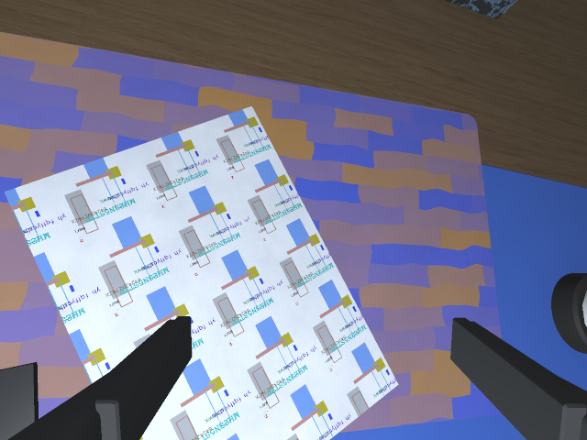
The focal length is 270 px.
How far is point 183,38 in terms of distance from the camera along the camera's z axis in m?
0.960

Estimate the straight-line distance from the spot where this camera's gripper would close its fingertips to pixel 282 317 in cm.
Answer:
14.2

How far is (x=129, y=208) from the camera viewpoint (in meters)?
0.225

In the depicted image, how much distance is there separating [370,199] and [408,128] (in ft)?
0.327

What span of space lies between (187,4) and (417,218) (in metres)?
1.173

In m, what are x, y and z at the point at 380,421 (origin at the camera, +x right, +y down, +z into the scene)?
(0.077, 0.178, 0.239)

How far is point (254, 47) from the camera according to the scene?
1.017 m

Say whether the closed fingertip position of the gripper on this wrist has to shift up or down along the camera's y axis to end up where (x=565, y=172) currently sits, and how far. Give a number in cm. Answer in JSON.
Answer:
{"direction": "up", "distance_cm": 26.6}

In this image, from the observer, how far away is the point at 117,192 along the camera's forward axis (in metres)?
0.225

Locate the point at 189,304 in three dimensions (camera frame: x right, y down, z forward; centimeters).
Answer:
(-8.5, 6.9, 22.2)

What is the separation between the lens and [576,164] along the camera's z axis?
129.5 centimetres

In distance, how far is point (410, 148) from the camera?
300 millimetres

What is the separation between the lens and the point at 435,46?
122.6cm

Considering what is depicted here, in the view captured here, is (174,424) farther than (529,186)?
No

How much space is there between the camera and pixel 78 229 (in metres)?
0.213

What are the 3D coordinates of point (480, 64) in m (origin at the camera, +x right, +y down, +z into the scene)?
(0.875, -0.729, 1.270)

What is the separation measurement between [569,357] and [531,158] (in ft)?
4.244

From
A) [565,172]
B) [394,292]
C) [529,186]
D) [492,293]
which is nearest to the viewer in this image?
[394,292]

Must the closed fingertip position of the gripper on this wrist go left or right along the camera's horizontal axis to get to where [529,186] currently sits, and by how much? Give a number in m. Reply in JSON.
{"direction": "right", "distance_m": 0.280}

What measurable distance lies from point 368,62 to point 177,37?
29.09 inches

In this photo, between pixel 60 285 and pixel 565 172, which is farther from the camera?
pixel 565 172

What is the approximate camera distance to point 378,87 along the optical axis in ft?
3.652

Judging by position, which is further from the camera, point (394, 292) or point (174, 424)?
point (394, 292)

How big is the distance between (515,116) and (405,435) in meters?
1.532

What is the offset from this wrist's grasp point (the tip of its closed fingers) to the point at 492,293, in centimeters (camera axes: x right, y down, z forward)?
(20.3, 3.4, 18.7)

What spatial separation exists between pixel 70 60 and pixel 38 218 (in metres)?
0.140

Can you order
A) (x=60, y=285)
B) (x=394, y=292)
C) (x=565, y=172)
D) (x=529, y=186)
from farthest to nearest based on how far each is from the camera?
(x=565, y=172) > (x=529, y=186) > (x=394, y=292) > (x=60, y=285)
